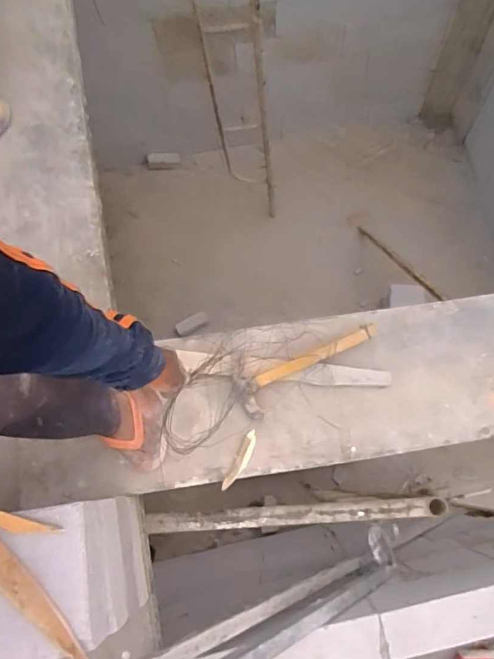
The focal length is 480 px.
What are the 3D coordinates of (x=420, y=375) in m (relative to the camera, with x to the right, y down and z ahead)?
(0.369, 0.099, 0.981)

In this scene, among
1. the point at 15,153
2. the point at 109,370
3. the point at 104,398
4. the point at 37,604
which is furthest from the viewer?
the point at 15,153

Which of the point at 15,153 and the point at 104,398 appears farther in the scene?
the point at 15,153

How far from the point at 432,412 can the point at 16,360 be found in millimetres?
800

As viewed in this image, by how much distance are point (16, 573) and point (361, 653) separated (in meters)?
0.733

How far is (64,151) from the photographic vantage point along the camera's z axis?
128.4cm

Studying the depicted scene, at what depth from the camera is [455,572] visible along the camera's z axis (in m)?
1.180

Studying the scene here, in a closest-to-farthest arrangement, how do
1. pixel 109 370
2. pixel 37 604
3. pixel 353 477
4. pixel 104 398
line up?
pixel 109 370
pixel 37 604
pixel 104 398
pixel 353 477

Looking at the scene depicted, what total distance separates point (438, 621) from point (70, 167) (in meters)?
1.375

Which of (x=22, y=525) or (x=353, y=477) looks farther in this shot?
(x=353, y=477)

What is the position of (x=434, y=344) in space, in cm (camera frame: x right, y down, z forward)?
(40.7, 3.5, 100.4)

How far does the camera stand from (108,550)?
0.763 m

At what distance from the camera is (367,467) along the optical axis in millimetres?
2743

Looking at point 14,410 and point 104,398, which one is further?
point 104,398

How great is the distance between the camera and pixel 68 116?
1291 mm

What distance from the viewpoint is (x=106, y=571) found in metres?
0.748

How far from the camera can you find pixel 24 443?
98.9cm

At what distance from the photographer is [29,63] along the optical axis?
1362mm

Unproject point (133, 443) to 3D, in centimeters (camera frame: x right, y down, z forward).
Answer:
(-21.0, 22.1, 92.8)

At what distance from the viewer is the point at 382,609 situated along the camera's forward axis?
1.022 meters

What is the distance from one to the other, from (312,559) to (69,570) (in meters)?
1.442

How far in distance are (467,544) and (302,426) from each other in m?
0.913

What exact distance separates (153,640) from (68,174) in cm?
106.3
